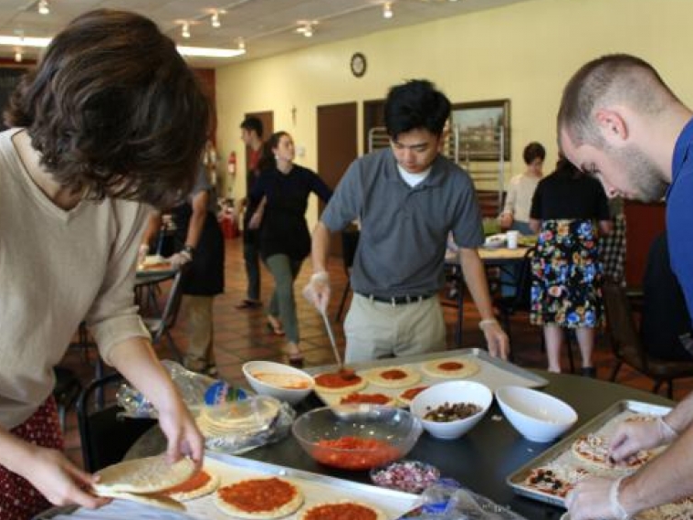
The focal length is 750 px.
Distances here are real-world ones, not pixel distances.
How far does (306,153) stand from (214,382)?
8.73 meters

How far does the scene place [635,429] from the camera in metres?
1.48

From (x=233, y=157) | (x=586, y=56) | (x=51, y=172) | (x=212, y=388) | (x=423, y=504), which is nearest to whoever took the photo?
(x=51, y=172)

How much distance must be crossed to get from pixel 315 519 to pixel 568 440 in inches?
24.3

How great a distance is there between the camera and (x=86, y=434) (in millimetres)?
1704

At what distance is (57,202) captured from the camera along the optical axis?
125cm

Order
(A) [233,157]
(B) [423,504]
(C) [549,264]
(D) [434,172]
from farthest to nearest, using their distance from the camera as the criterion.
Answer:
(A) [233,157] > (C) [549,264] > (D) [434,172] > (B) [423,504]

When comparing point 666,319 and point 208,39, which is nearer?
point 666,319

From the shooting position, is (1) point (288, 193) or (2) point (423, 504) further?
(1) point (288, 193)

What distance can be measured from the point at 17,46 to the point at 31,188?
9862mm

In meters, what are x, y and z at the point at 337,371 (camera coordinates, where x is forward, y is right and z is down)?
(2.16, -0.03, 0.32)

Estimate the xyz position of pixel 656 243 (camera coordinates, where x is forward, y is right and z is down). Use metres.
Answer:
(3.36, 1.39, -0.07)

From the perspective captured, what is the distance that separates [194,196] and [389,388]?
2.55 meters

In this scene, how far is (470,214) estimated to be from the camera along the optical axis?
260 cm

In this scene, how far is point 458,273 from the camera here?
5091mm

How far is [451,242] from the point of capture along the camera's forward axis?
17.1 ft

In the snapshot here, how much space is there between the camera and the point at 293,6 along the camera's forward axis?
7.40 metres

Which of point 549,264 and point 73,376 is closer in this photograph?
point 73,376

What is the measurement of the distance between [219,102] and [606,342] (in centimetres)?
887

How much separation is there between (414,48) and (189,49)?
340cm

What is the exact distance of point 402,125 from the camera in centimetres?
242

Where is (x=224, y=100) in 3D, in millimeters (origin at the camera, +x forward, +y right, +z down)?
(12488, -2037, -2662)

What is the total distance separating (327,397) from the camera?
6.45ft
